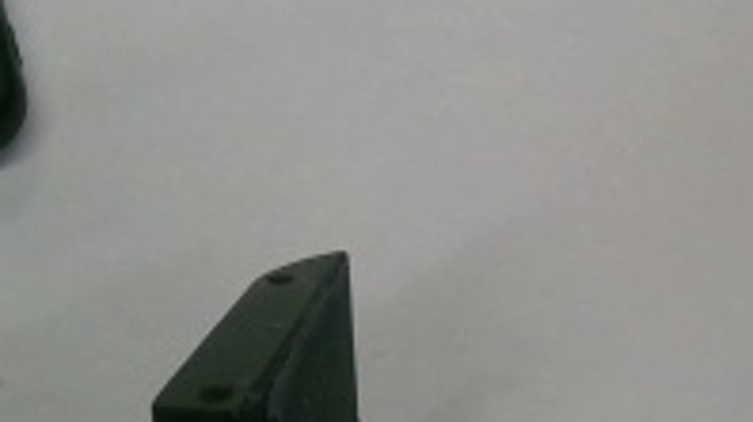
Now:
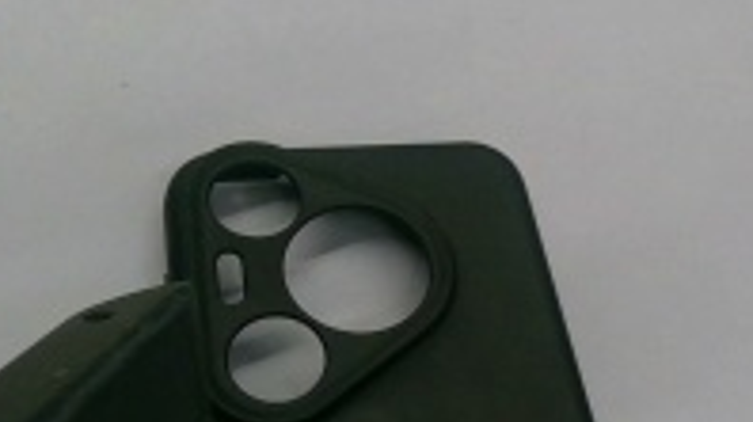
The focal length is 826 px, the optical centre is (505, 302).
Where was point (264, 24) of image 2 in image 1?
out of view
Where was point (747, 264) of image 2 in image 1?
out of view
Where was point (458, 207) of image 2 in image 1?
out of view
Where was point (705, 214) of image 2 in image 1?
out of view
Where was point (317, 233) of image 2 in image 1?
out of view
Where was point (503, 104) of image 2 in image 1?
out of view
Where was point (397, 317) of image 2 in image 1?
out of view
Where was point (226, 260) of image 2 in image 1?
out of view
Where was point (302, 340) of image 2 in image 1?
out of view
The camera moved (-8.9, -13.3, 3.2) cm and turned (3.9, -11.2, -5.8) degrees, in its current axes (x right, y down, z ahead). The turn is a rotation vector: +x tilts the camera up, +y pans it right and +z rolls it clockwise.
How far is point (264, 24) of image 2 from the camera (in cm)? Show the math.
Match in image 1: out of view, so can't triangulate
Depth by eye ≈ 20.7 cm
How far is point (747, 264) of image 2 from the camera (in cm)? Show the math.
Match in image 1: out of view, so can't triangulate
Depth by eye ≈ 20.5 cm
